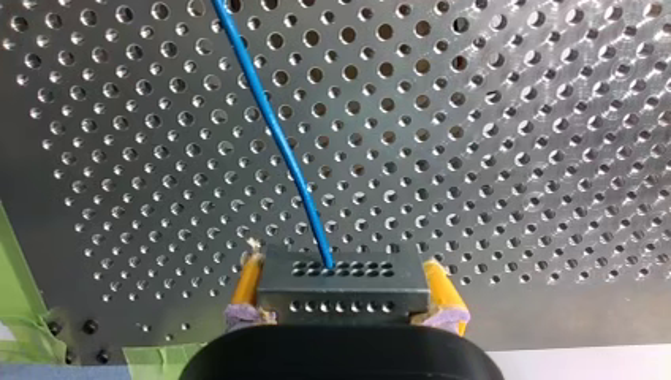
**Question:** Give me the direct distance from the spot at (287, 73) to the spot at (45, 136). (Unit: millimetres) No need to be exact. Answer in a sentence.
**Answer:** The distance is about 156 millimetres.

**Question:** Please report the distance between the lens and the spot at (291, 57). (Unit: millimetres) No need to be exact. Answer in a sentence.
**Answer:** That's 270 millimetres.

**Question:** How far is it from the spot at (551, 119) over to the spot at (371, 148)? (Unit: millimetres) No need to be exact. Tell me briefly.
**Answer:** Roughly 106 millimetres in a straight line.

